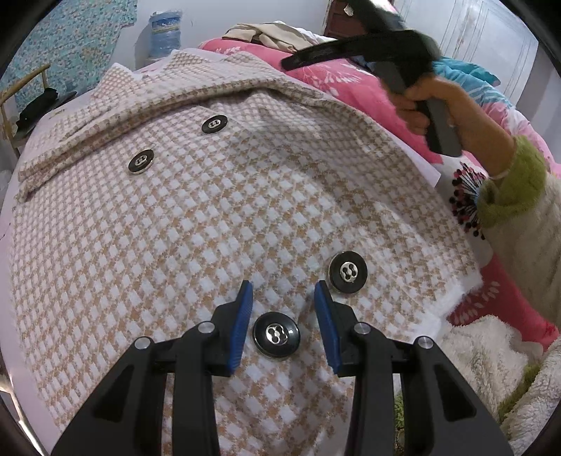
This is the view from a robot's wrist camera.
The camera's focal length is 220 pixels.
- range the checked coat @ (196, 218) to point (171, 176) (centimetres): 5
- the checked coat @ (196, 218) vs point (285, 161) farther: point (285, 161)
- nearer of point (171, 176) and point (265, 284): point (265, 284)
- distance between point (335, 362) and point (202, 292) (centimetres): 8
